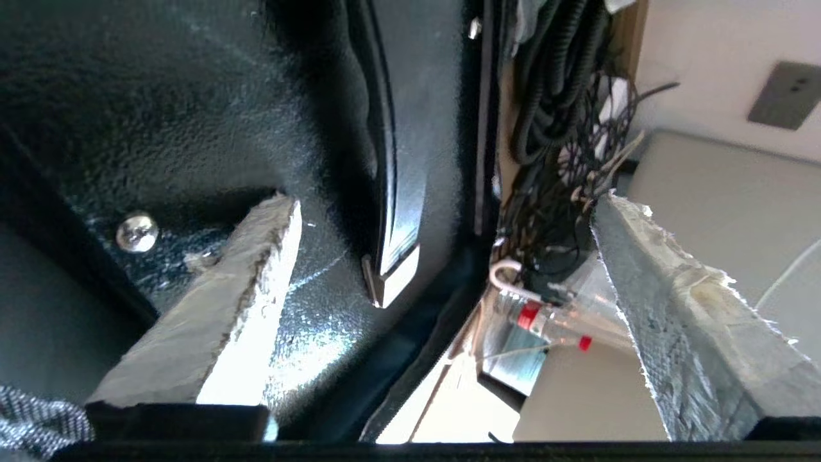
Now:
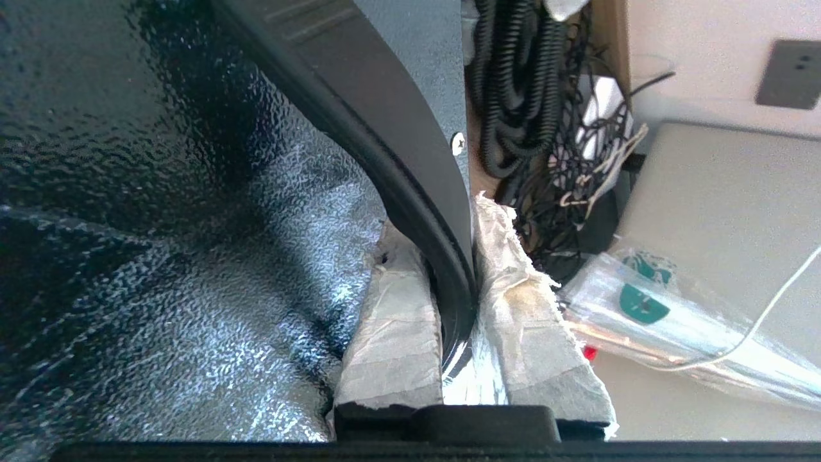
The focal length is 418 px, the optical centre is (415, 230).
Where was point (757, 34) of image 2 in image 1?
[762, 54]
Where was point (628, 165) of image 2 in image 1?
[622, 171]
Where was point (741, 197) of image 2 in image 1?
[726, 206]
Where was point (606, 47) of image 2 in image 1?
[619, 52]
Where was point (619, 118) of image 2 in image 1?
[625, 121]
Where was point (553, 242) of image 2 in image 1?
[547, 236]
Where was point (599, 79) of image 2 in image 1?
[616, 80]
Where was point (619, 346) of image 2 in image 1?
[619, 338]
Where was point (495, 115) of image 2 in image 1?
[538, 98]
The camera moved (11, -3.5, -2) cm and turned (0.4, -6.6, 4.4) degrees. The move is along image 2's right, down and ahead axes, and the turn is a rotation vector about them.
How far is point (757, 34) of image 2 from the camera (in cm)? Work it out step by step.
In image 1: (762, 54)
Lens distortion: small
Corrected for the turn = (762, 54) rotated by (-0.4, 6.6, -4.4) degrees = (834, 7)
Shift in x = 834 - 757 = 77 px
Pixels from centre = 834 - 415 = 419 px
Depth = (focal length × move right - pixels from centre × move ahead) / shift = (418 × 11 - 419 × (-2)) / 77 = (4598 - (-838)) / 77 = 5436 / 77 = 70.6 cm
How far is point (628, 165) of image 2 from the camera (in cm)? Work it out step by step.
In image 1: (622, 171)
Lens distortion: small
Corrected for the turn = (622, 171) rotated by (-0.4, 6.6, -4.4) degrees = (680, 151)
Shift in x = 680 - 628 = 52 px
Pixels from centre = 680 - 415 = 265 px
Depth = (focal length × move right - pixels from centre × move ahead) / shift = (418 × 11 - 265 × (-2)) / 52 = (4598 - (-530)) / 52 = 5128 / 52 = 98.6 cm
